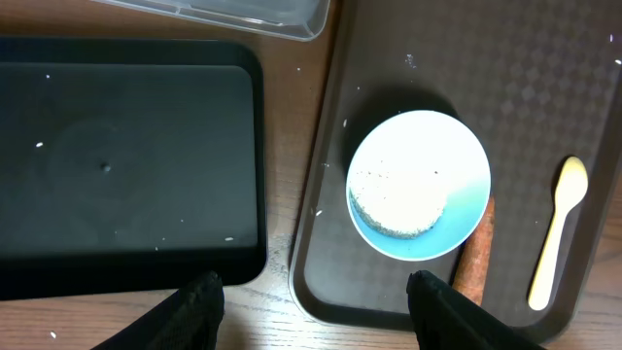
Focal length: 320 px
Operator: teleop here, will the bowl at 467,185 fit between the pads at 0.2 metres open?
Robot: yes
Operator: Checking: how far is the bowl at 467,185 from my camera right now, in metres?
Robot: 0.271 metres
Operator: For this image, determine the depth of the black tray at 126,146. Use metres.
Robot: 0.262 metres
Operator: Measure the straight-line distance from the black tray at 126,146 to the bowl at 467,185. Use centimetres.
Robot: 29.1 centimetres
